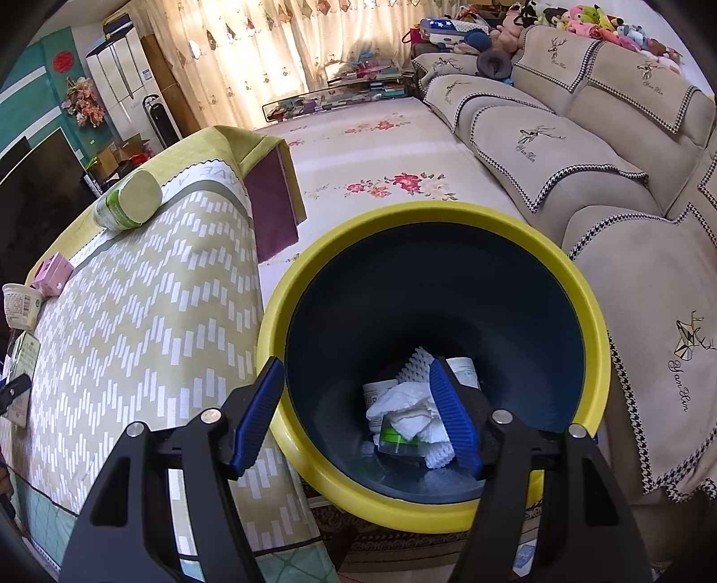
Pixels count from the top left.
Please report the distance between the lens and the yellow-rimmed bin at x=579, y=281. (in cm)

15.0 centimetres

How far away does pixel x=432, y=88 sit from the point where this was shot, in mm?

1319 millimetres

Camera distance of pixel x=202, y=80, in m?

1.715 metres

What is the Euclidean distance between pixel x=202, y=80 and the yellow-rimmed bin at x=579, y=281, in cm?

301.7 centimetres

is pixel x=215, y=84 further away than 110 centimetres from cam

Yes

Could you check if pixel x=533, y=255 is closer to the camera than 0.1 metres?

No

